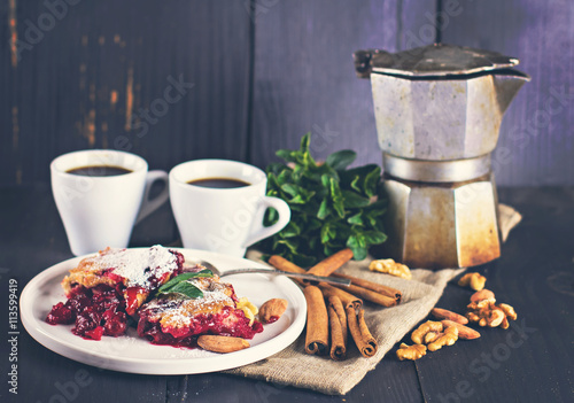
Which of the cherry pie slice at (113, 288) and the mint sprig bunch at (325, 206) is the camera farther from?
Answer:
The mint sprig bunch.
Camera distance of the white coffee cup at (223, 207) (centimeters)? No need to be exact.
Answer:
About 73 cm.
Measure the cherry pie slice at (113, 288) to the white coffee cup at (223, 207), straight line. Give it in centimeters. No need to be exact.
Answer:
About 11 cm.
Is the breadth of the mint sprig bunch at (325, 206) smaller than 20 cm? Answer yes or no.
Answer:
Yes.
